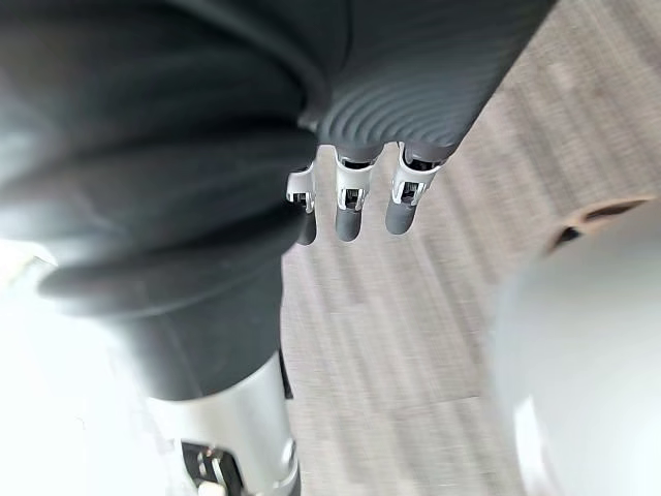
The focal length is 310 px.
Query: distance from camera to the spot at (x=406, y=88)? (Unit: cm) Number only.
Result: 7.3
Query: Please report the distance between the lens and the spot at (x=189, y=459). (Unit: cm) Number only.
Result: 6.8
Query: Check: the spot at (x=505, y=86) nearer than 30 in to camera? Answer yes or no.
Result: Yes
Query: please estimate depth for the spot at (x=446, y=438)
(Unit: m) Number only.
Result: 0.578
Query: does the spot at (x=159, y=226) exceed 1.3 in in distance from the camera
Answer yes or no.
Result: Yes
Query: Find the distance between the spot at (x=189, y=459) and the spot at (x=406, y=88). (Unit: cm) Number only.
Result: 9.7
